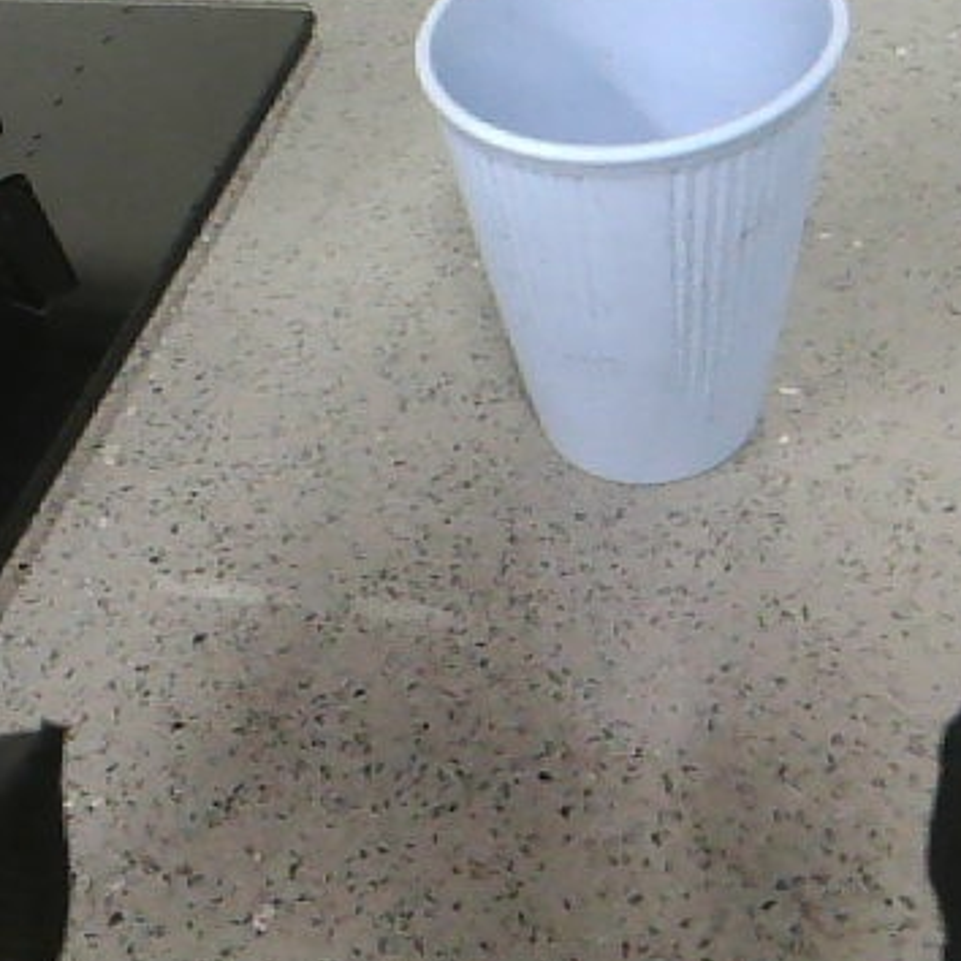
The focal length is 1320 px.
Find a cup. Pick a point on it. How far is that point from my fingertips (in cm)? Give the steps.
Where the fingertips would meet: at (514, 813), depth ≈ 11.7 cm
Cup: at (625, 74), depth ≈ 30.0 cm
Ahead = object depth - fingertip depth = 30.0 - 11.7 = 18.3 cm
Right of the fingertips ≈ 2.6 cm
Down from the fingertips ≈ -11.7 cm
Straight-line distance = √(ahead² + right² + down²) = √(18.3² + 2.6² + (-11.7)²) = 21.9 cm
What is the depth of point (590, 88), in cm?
30.1
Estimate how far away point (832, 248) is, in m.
0.368
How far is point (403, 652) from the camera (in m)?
0.296
